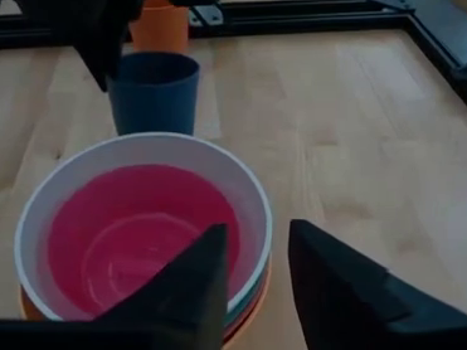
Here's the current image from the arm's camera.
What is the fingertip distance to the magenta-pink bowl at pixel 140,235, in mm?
Something like 212 mm.

